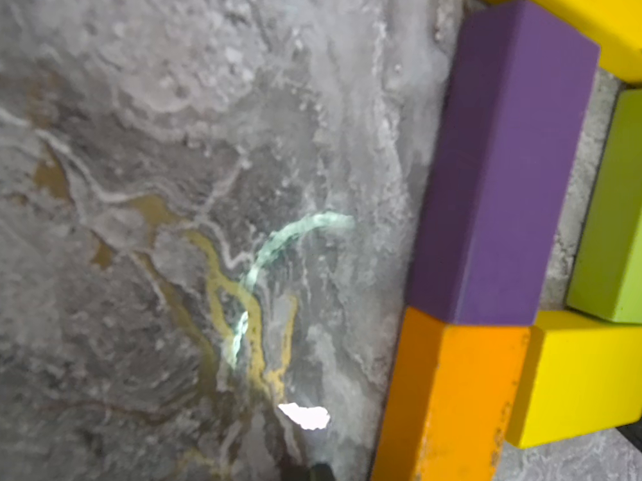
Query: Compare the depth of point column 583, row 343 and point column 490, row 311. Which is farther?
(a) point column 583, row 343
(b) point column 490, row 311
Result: (a) point column 583, row 343
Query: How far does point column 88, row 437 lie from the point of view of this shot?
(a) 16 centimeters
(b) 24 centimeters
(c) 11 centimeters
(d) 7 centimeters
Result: (d) 7 centimeters
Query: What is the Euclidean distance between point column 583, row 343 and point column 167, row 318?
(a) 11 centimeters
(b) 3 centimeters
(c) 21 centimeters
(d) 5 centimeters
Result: (a) 11 centimeters
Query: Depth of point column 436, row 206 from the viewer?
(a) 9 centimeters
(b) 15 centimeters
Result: (a) 9 centimeters
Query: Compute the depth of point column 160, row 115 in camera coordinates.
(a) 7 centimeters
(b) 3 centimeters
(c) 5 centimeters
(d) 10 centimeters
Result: (a) 7 centimeters
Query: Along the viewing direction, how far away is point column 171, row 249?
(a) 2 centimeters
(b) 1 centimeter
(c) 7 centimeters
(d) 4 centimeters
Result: (c) 7 centimeters
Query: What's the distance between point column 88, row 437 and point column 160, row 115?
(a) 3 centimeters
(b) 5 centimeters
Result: (b) 5 centimeters
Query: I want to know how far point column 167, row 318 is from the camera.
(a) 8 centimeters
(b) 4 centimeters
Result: (a) 8 centimeters
